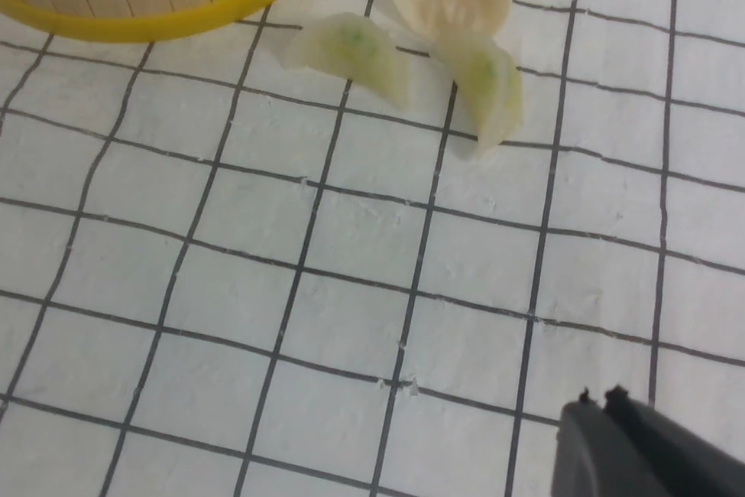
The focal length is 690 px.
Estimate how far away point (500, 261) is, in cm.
28.4
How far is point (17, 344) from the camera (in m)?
0.275
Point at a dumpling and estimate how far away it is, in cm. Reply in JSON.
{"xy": [342, 47], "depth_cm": 30.9}
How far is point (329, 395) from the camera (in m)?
0.264
